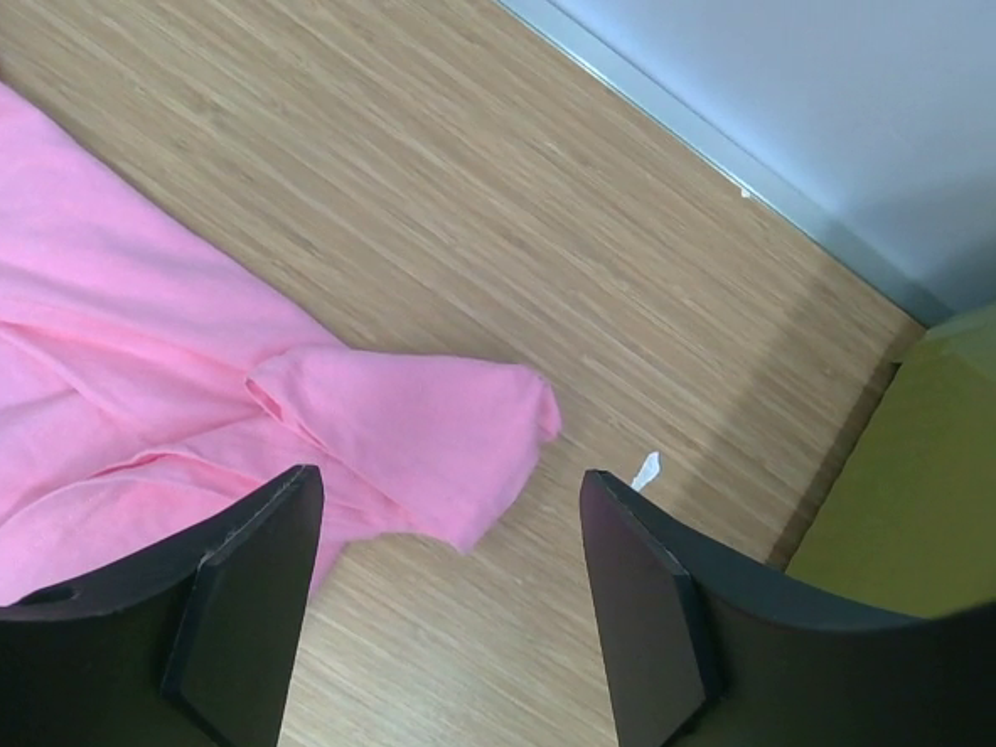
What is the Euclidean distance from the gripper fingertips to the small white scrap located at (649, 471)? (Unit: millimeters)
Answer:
The small white scrap located at (649, 471) lies roughly 252 mm from the fingertips.
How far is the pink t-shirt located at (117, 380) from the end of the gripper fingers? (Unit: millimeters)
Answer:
Distance from the fingertips to the pink t-shirt: 239 mm.
